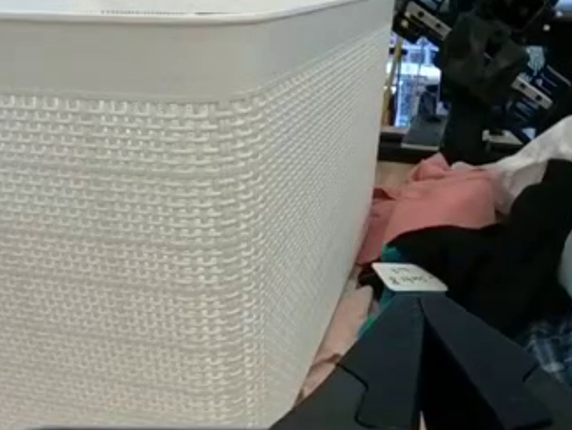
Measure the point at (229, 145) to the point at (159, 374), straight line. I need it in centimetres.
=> 11.4
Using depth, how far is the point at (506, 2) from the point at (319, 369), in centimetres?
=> 42.4
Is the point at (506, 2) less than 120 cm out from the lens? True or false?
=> True
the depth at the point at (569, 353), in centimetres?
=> 31.3
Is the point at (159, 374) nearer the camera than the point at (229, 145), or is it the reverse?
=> point at (229, 145)
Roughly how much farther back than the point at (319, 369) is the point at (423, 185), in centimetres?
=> 17.2
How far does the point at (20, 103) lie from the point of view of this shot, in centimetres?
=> 21.4
